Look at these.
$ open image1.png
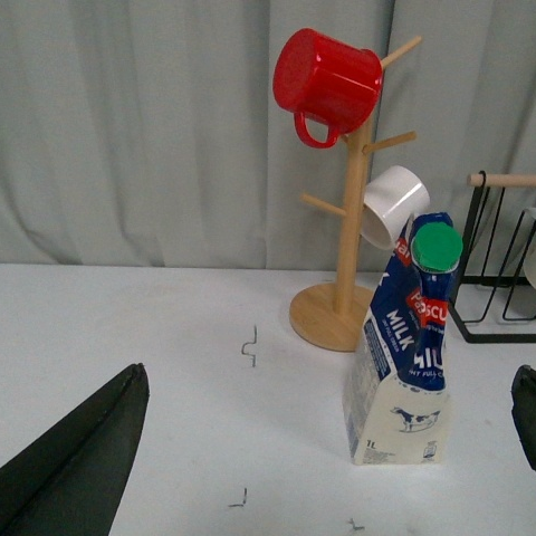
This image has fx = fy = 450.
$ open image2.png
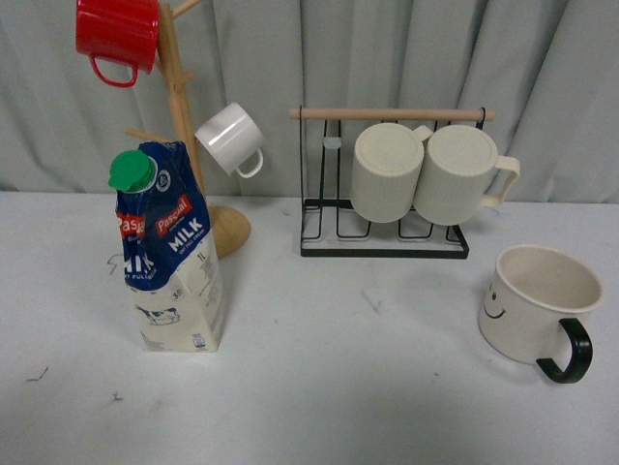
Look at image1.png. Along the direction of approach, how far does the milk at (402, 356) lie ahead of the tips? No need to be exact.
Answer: 7 inches.
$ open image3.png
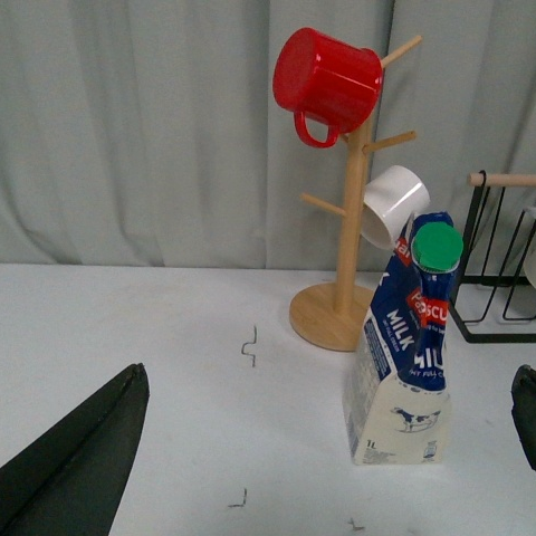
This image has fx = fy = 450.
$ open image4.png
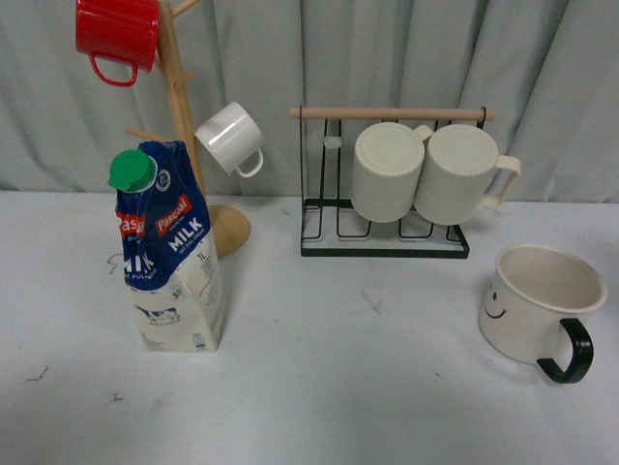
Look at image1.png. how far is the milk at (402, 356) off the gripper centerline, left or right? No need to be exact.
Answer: Right by 3 inches.
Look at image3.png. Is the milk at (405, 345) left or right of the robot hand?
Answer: Right.
